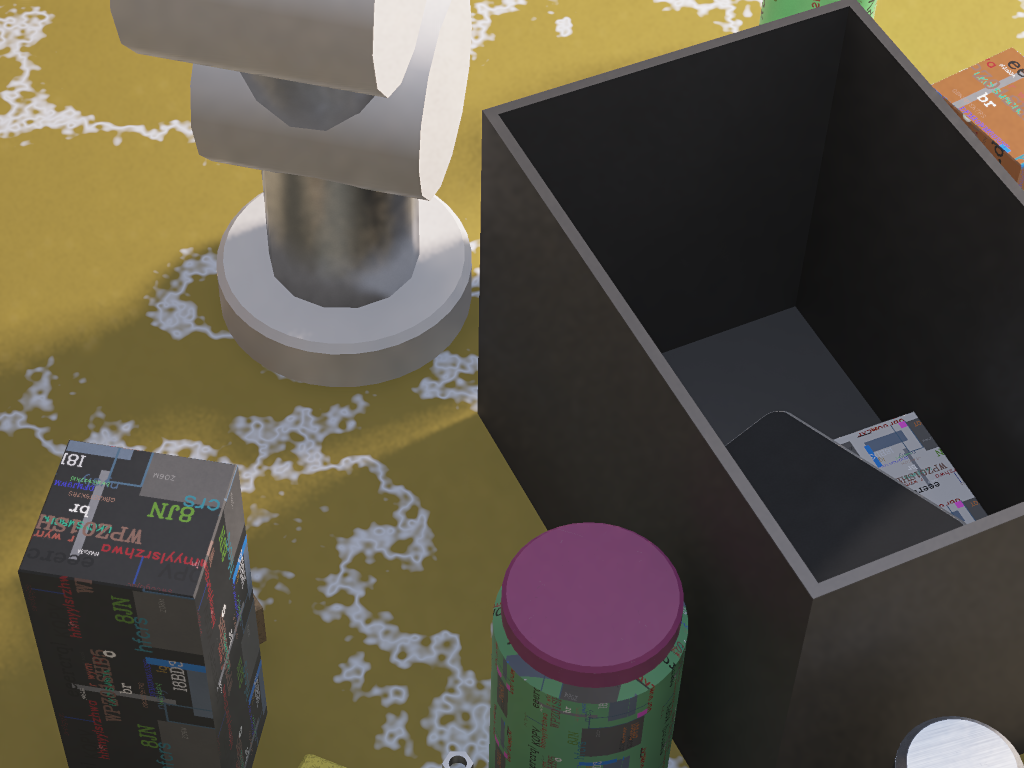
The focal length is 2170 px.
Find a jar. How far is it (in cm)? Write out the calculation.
Position in the image: (586, 652)
Edge pixels: (492, 643), (684, 648)
Size in the image = sqrt((684 - 492)^2 + (648 - 643)^2) = 192 px
Real size ≈ 8.1 cm
Depth = focal length * real size / size in the image = 2170 * 8.1 / 192 = 91.5 cm
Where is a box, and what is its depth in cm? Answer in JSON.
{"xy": [146, 611], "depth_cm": 86.9}
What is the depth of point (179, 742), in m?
0.94
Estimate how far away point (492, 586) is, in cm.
109.9
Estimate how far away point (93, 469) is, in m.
0.90
